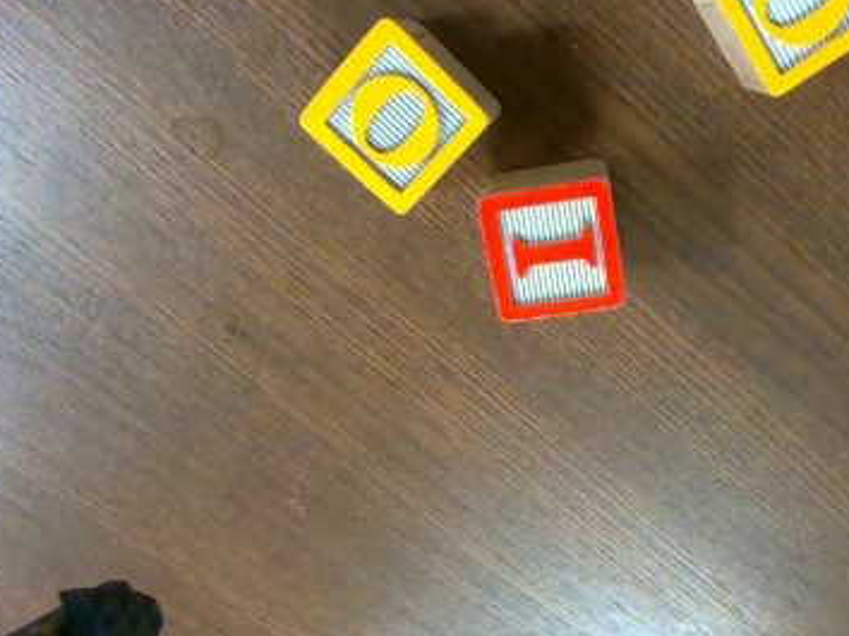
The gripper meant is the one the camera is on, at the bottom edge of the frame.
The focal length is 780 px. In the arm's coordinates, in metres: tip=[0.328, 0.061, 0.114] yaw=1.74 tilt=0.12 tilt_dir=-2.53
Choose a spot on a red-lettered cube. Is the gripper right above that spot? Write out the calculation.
Red-lettered cube: pixel (548, 205)
Where the gripper would land: (562, 316)
Offset right in the image ~ -0.003 m
Offset up in the image ~ 0.035 m
Image right, in the arm's axes = (cos(yaw), sin(yaw)) = (cos(1.74), sin(1.74)) = (-0.168, 0.986)
Image up, in the arm's axes = (-sin(yaw), cos(yaw)) = (-0.986, -0.168)
Move = offset right * image right + offset up * image up = -0.003 * (-0.168, 0.986) + 0.035 * (-0.986, -0.168) = (-0.034, -0.009) m
Goal = tip + move = (0.328, 0.061) + (-0.034, -0.009) = (0.294, 0.052) m
Distance to move = sqrt((-0.034)**2 + (-0.009)**2) = 0.035 m
Lined up (within 0.02 m)? 0.035 >= 0.02, so no
